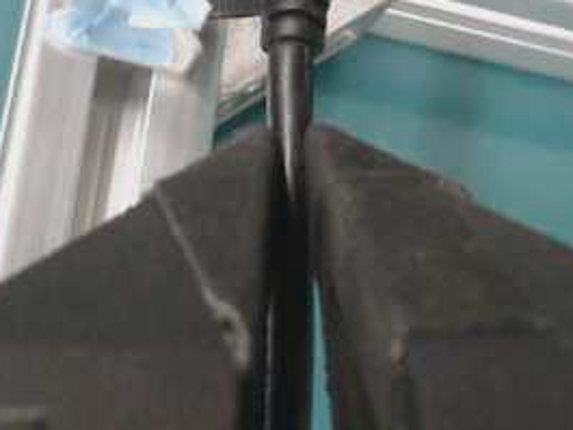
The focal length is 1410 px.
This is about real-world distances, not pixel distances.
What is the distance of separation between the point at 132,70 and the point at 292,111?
0.165 ft

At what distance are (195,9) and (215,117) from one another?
0.66 inches

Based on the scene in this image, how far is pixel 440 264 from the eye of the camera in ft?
0.32

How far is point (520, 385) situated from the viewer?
0.08 metres

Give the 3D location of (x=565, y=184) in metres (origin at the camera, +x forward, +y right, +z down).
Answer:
(0.249, 0.049, -0.005)

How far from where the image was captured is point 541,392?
0.08 m

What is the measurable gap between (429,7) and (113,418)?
6.60 inches

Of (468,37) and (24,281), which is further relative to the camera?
(468,37)

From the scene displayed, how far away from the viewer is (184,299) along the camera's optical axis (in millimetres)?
90

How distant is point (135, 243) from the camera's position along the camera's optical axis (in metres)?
0.10

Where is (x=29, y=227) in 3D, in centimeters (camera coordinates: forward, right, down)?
(18.8, -3.4, 0.2)

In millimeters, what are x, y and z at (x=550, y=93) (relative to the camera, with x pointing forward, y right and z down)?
(253, 47, -22)

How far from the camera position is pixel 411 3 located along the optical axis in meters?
0.23

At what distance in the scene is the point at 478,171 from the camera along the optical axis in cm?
24.4

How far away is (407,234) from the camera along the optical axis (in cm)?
10.5

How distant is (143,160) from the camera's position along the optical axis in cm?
19.6

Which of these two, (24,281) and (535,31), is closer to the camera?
(24,281)

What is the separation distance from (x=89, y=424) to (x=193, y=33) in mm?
129

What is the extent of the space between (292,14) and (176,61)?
40 millimetres

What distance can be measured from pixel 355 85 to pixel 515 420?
0.552 ft
